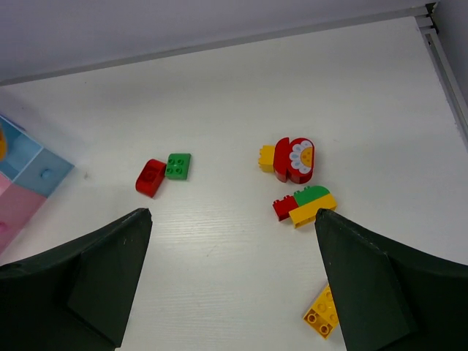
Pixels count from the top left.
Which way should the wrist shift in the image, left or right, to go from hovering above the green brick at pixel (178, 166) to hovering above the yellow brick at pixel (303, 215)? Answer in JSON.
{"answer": "right"}
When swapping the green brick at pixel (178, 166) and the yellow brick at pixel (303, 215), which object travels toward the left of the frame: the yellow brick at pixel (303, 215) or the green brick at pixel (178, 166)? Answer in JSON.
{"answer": "the yellow brick"}
